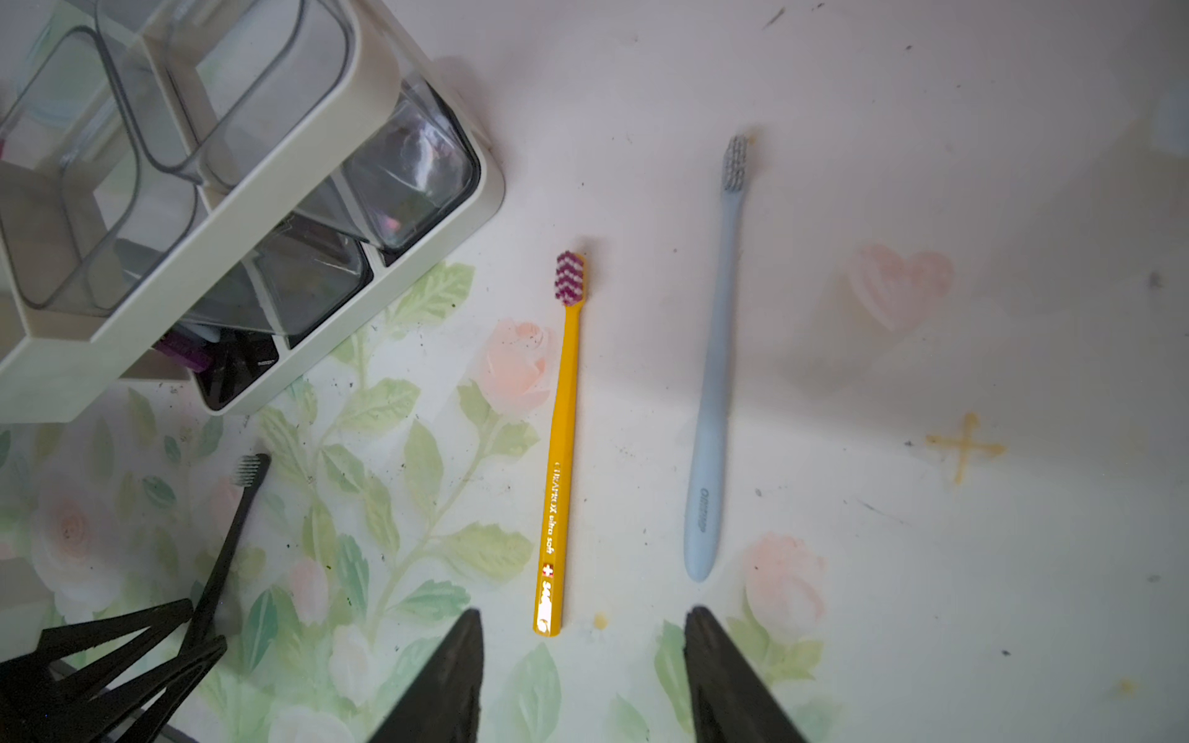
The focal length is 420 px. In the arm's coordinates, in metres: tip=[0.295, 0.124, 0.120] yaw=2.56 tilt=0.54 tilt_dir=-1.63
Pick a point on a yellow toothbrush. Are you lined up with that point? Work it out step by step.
Yellow toothbrush: at (559, 443)
Going straight down, the gripper lands at: (653, 500)
Error right in the image ≈ -0.046 m
Error up in the image ≈ 0.025 m
Image right, in the arm's axes = (cos(yaw), sin(yaw)) = (cos(2.56), sin(2.56)) = (-0.836, 0.549)
Image up, in the arm's axes = (-sin(yaw), cos(yaw)) = (-0.549, -0.836)
Move = error right × image right + error up × image up = -0.046 × (-0.836, 0.549) + 0.025 × (-0.549, -0.836) = (0.025, -0.046) m
New position = tip + move = (0.295, 0.124) + (0.025, -0.046) = (0.320, 0.078) m
Length of the move = √(0.025² + (-0.046)²) = 0.052 m
Lined up (within 0.02 m)? 0.052 ≥ 0.02, so no
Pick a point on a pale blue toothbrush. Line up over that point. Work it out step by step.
Pale blue toothbrush: at (711, 412)
Going straight down, the gripper lands at: (653, 500)
Error right in the image ≈ 0.027 m
Error up in the image ≈ 0.041 m
Image right, in the arm's axes = (cos(yaw), sin(yaw)) = (cos(2.56), sin(2.56)) = (-0.836, 0.549)
Image up, in the arm's axes = (-sin(yaw), cos(yaw)) = (-0.549, -0.836)
Move = error right × image right + error up × image up = 0.027 × (-0.836, 0.549) + 0.041 × (-0.549, -0.836) = (-0.045, -0.019) m
New position = tip + move = (0.295, 0.124) + (-0.045, -0.019) = (0.250, 0.105) m
Length of the move = √((-0.045)² + (-0.019)²) = 0.049 m
Lined up before moving (within 0.02 m)? 0.049 ≥ 0.02, so no
